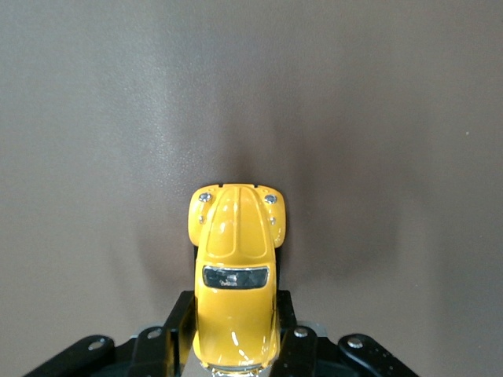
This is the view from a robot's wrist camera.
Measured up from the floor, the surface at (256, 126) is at 0.0in.
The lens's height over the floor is 5.8in.
